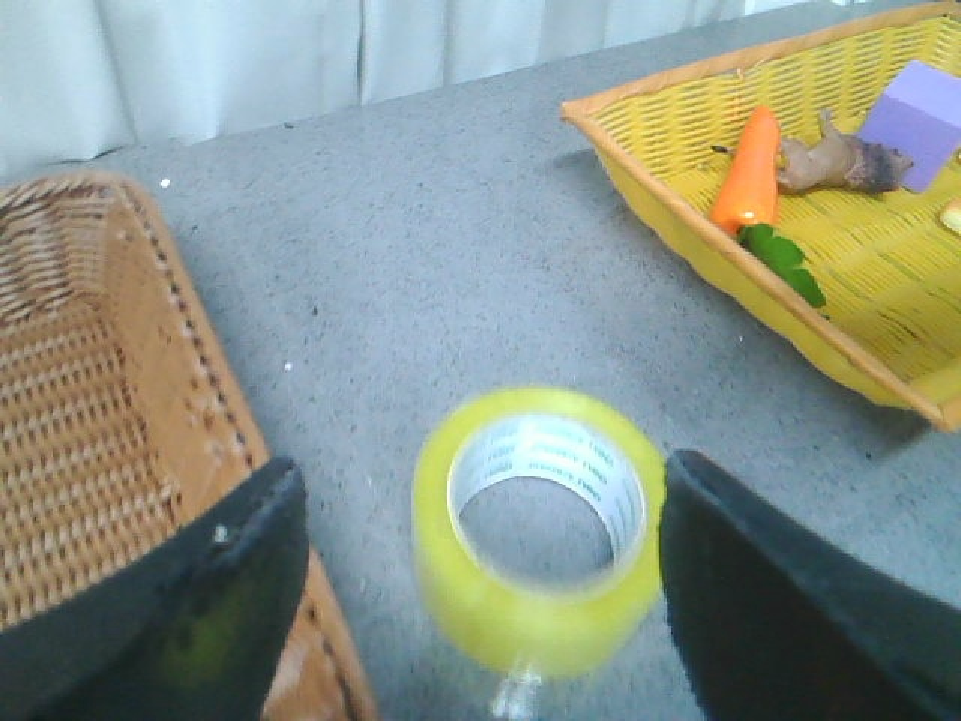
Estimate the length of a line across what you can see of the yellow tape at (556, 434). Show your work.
Real size ~ 12.0 cm
Opposite edges: (527, 672), (545, 387)
Size in the image = sqrt((545 - 527)**2 + (672 - 387)**2) = 286 px
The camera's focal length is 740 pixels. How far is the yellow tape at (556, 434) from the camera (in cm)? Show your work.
Distance from the camera = focal length * real size / size in the image = 740 * 12.0 / 286 = 31.0 cm
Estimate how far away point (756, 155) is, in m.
0.490
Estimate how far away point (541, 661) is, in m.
0.289
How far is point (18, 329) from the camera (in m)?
0.380
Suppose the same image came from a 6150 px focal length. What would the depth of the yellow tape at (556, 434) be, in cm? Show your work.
Distance from the camera = focal length * real size / size in the image = 6150 * 12.0 / 286 = 258.0 cm
